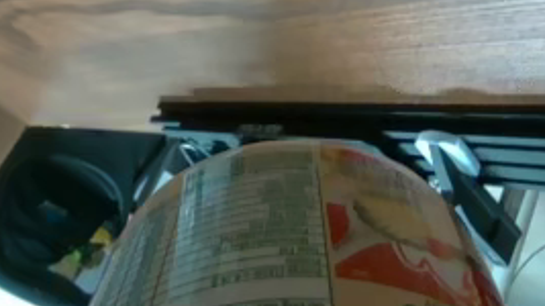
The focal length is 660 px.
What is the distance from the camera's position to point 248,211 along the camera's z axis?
0.09 metres

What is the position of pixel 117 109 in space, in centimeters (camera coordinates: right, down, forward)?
(-14.8, -4.2, 64.2)

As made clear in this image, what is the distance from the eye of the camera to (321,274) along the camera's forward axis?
0.263ft

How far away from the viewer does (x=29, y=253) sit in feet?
5.00

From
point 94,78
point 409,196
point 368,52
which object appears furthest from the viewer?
point 94,78

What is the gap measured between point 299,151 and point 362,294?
0.03 metres

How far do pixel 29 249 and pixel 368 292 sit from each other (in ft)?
5.13

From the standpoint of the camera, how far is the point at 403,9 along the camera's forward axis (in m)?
0.29

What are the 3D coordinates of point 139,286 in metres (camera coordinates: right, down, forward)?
(-0.017, 0.018, 0.088)

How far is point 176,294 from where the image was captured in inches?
3.22

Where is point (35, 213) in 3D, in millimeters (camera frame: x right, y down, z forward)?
(-541, 138, 1546)

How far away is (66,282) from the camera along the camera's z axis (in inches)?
61.84

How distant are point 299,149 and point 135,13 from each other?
34.2cm

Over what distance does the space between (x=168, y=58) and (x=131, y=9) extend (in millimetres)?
59

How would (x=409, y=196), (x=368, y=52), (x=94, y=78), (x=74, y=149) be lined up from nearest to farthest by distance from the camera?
1. (x=409, y=196)
2. (x=368, y=52)
3. (x=94, y=78)
4. (x=74, y=149)

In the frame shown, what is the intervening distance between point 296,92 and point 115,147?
50.29 inches

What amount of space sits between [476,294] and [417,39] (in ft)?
0.79

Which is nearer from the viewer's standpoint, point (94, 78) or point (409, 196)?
point (409, 196)

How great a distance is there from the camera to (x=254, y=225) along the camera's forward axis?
8.9cm

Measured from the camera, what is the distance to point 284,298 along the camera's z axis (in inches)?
3.02

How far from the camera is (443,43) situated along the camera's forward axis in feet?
1.01

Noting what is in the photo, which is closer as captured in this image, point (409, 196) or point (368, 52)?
point (409, 196)
